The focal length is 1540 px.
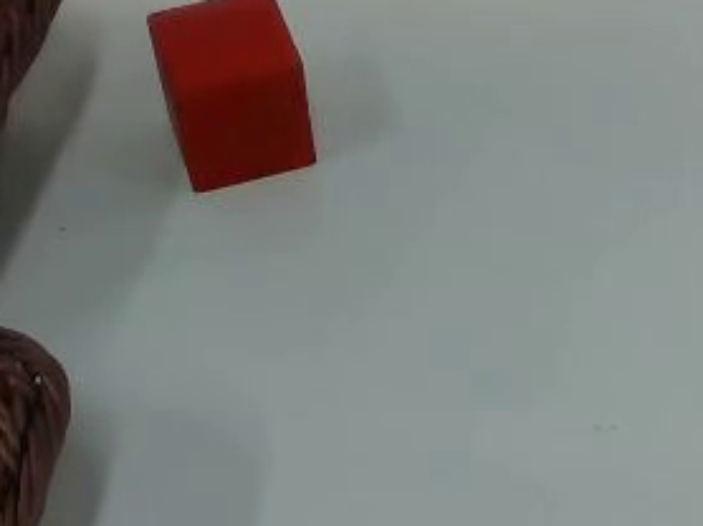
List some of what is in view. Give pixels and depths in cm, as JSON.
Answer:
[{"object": "red cube", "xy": [231, 89], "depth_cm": 56.2}]

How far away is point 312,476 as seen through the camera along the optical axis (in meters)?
0.49

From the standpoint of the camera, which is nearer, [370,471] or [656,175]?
[370,471]

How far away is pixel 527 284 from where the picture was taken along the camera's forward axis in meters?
0.54

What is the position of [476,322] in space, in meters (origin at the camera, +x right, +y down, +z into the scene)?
(0.043, 0.020, 0.528)

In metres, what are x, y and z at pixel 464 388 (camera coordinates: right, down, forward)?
(0.037, 0.041, 0.507)

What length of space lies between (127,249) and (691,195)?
20.7cm

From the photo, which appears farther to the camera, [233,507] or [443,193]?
[443,193]

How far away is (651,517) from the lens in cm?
46.3

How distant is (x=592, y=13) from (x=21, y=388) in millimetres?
316

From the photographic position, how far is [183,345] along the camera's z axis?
534mm

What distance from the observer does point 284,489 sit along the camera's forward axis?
485 mm

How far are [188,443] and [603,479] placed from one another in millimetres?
135

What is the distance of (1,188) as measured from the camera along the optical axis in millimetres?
603

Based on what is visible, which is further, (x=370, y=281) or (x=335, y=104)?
(x=335, y=104)

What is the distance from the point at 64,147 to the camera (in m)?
0.62

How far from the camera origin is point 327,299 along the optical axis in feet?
1.78

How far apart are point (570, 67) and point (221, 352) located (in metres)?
0.19
